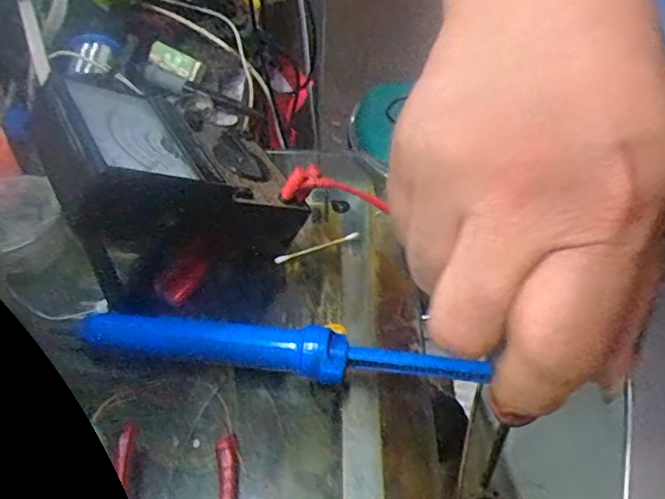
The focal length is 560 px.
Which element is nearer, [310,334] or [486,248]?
[486,248]

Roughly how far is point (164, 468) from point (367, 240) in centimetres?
22.2

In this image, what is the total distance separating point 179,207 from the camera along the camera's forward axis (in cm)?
37.8

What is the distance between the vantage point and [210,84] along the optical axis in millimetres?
648

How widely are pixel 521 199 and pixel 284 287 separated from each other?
28.5 centimetres

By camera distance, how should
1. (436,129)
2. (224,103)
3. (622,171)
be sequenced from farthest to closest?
(224,103) → (436,129) → (622,171)

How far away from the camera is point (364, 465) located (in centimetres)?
33.9

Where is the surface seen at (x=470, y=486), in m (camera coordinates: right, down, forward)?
(0.105, 0.180, 0.429)

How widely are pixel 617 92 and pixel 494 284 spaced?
0.211 ft

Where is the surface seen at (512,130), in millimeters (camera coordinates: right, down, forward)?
(51, -34, 159)

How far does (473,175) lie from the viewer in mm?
163

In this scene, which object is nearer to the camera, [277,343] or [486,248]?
[486,248]

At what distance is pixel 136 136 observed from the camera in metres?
0.370

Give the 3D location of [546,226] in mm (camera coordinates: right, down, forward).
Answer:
(59, -6, 154)

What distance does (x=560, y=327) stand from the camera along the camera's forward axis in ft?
0.480

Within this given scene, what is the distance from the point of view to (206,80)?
64.9 centimetres

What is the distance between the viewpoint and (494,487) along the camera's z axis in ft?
1.412

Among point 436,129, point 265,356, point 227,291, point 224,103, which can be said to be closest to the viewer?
point 436,129

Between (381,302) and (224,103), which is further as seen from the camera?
(224,103)

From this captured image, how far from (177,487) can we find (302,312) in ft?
0.478

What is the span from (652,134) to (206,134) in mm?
341

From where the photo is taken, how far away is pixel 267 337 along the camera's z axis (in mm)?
359
